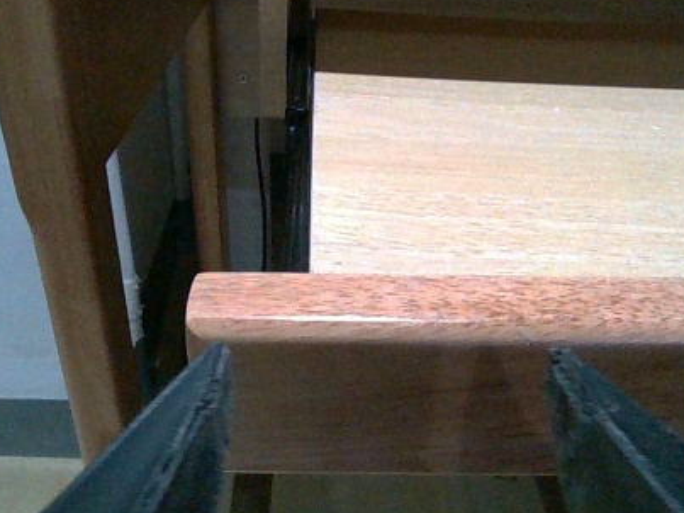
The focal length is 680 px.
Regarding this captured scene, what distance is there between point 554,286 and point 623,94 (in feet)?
0.702

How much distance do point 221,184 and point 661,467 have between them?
0.881 meters

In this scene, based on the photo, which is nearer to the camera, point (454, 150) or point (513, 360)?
point (513, 360)

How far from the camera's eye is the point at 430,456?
5.94 inches

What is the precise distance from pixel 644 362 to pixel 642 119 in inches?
7.35

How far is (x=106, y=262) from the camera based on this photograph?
40.4cm

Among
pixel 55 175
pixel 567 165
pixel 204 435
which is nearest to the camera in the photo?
pixel 204 435

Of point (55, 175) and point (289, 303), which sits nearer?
point (289, 303)

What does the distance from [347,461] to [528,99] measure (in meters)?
0.208

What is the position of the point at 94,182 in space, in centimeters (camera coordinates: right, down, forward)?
(-14.1, -4.2, 37.9)

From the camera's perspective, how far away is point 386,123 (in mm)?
271

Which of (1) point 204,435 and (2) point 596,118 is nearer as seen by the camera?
(1) point 204,435

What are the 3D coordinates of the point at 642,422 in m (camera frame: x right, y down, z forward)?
(0.036, 0.020, 0.084)

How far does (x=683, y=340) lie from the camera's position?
0.447ft

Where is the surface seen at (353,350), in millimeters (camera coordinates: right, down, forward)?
(2, 18, 134)

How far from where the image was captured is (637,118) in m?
0.291

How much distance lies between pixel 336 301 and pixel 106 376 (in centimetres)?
33.8

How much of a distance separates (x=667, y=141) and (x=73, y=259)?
0.305 m

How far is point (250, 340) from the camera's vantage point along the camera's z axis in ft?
0.431

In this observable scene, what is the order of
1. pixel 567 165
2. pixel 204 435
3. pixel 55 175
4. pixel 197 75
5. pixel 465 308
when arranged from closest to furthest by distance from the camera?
pixel 204 435 → pixel 465 308 → pixel 567 165 → pixel 55 175 → pixel 197 75

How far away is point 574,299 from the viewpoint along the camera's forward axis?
138 mm

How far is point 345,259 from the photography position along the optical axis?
0.617 feet

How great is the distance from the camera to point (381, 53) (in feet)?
1.129
